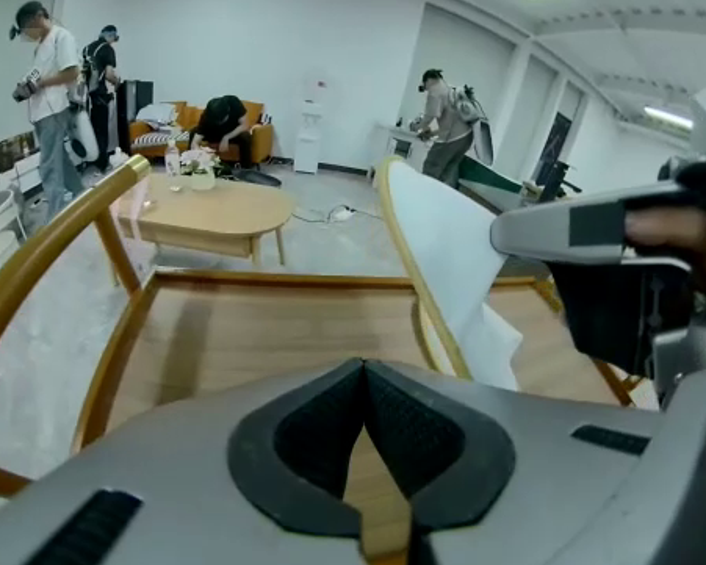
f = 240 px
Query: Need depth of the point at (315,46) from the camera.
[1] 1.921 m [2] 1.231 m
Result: 1
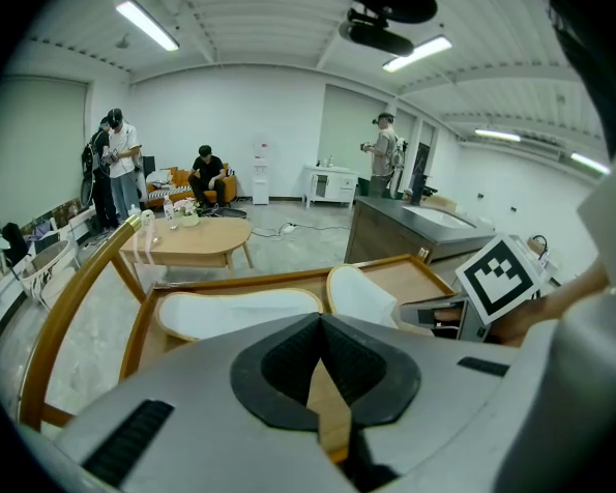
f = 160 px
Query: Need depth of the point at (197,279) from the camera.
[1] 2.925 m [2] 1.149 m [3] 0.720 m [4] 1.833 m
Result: 2
